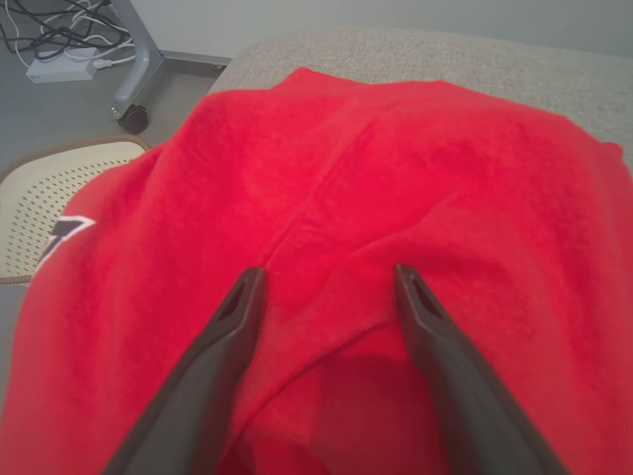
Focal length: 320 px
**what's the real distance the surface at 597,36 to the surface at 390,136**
about 20.3 inches

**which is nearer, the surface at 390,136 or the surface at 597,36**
the surface at 390,136

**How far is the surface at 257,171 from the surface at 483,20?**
about 19.3 inches

